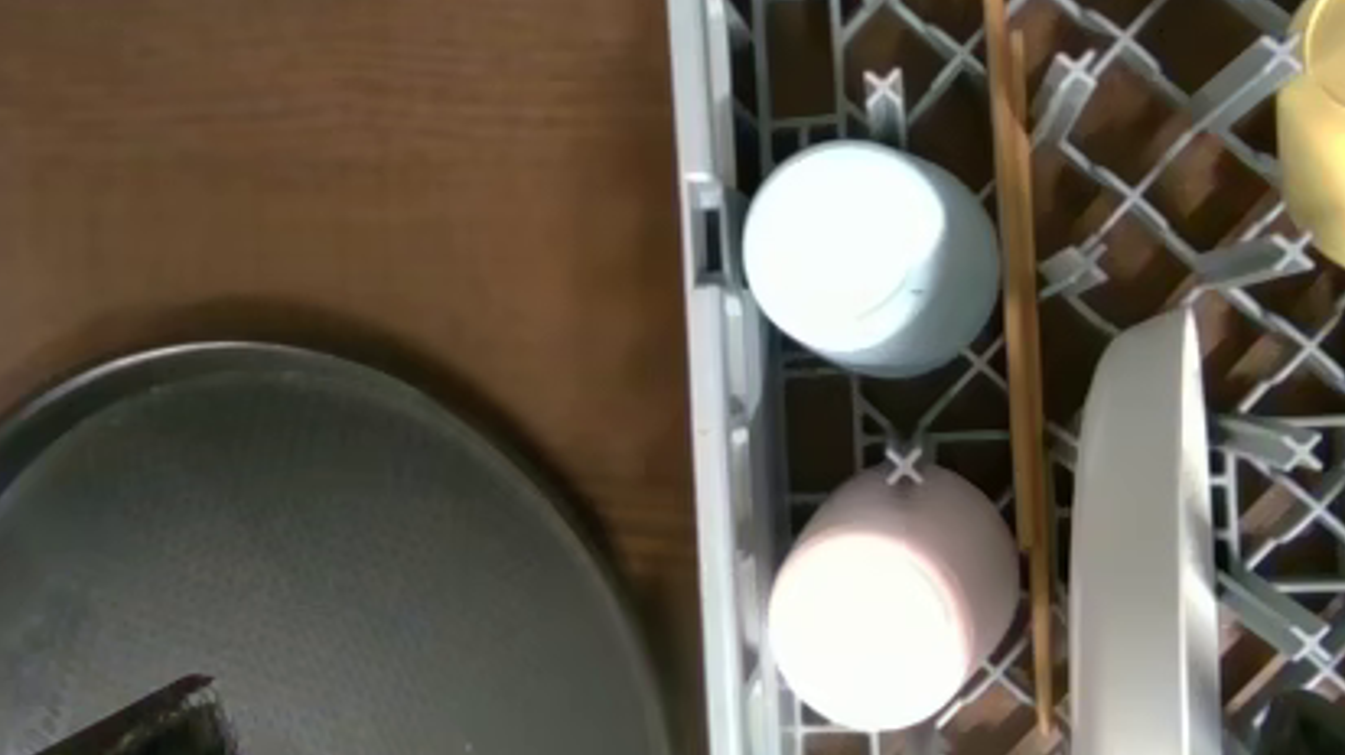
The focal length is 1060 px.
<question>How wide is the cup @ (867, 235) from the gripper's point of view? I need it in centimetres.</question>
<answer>approx. 6.0 cm</answer>
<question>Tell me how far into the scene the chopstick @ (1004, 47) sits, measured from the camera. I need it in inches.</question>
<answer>approx. 14.2 in</answer>
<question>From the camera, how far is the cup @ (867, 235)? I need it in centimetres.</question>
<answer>approx. 28.8 cm</answer>
